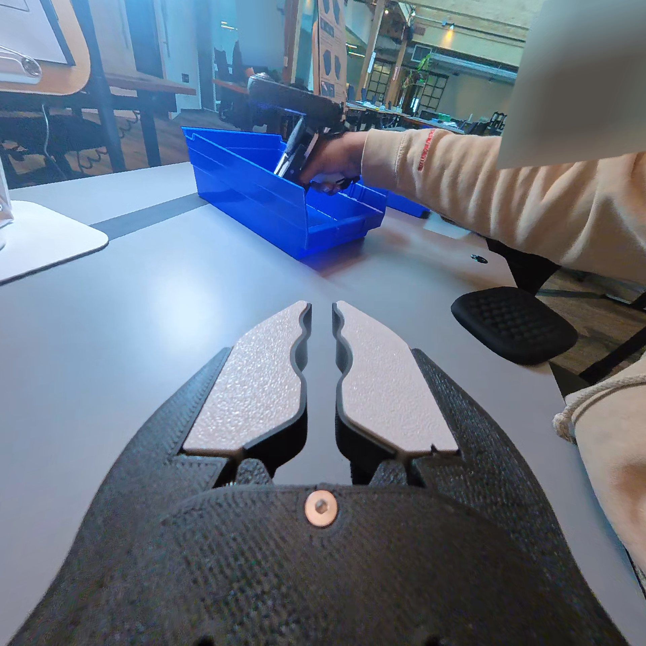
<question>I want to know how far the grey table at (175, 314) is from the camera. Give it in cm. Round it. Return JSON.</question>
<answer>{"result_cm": 27}</answer>
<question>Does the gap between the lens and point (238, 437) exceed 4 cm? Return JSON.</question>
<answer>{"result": true}</answer>
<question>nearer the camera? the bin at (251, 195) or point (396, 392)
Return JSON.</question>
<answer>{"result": "point (396, 392)"}</answer>
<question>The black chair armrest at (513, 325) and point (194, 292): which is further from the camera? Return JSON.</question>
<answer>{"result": "black chair armrest at (513, 325)"}</answer>
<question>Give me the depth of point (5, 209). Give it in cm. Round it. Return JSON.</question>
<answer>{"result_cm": 31}</answer>
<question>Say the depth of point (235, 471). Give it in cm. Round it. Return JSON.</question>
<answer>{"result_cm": 6}</answer>
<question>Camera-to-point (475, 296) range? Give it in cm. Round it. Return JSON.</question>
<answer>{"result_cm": 40}</answer>
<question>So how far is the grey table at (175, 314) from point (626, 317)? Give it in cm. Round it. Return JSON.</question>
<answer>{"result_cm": 338}</answer>
